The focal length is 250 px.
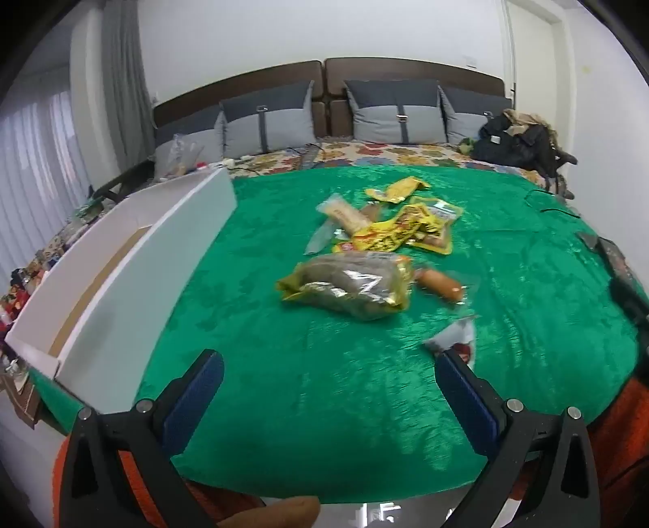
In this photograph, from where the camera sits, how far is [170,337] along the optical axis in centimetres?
26.2

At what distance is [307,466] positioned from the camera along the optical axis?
155mm

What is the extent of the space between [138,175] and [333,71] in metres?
1.527

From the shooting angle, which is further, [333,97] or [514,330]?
[333,97]

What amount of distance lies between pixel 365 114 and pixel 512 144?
885mm

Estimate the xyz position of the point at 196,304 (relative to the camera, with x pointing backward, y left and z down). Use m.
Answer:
(-0.306, 0.179, 0.035)

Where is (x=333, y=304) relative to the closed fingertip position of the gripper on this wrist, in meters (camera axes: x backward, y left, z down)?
(-0.124, -0.006, -0.009)

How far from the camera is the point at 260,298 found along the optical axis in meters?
0.304

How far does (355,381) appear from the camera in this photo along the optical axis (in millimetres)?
211

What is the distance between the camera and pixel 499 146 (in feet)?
3.334

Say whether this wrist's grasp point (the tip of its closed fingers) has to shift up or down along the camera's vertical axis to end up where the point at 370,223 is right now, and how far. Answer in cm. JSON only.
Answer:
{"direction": "up", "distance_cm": 11.7}

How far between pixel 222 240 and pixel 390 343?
34.6 centimetres

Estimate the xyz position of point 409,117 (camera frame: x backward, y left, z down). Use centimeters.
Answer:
(-117.7, -47.3, -93.4)

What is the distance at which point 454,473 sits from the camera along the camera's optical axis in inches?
5.18

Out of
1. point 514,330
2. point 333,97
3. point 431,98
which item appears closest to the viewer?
point 514,330

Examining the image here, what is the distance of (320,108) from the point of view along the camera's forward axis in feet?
4.292

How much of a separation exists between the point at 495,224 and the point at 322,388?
0.420 meters

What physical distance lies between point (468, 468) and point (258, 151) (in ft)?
5.104

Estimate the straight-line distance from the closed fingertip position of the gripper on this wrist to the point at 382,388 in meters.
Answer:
0.106

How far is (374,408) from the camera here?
18.8 centimetres

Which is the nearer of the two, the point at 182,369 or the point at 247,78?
the point at 182,369

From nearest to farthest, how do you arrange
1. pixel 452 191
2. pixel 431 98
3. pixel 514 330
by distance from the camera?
pixel 514 330 < pixel 452 191 < pixel 431 98

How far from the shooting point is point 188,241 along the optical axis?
35.0 centimetres

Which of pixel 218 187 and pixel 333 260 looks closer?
pixel 333 260

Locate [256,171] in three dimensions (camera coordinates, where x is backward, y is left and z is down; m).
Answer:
(-1.025, 0.322, -0.482)

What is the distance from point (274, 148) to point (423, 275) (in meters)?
1.325

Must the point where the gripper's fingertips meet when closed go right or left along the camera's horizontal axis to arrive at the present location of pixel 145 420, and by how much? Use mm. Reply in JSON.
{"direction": "left", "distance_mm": 57}
